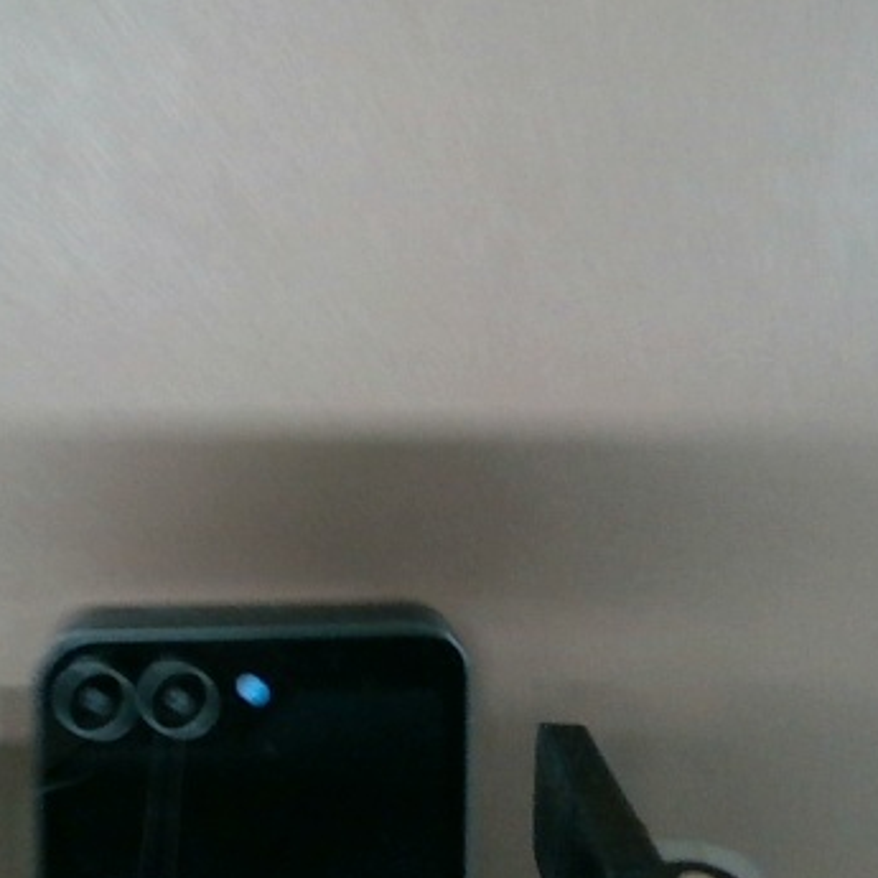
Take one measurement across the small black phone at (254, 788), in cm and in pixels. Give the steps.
Physical size ≈ 7.1 cm
Endpoints: (36, 788), (464, 788)
Apparent size = 464 - 36 = 428 px
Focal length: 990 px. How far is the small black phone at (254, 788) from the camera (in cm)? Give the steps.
Distance from the camera = focal length · physical size / apparent size = 990 · 7.1 / 428 = 16.4 cm
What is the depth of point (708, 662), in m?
0.182
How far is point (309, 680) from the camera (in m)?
0.162
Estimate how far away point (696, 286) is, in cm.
17.6
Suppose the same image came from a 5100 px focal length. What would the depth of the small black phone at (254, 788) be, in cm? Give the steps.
Distance from the camera = focal length · physical size / apparent size = 5100 · 7.1 / 428 = 84.6 cm
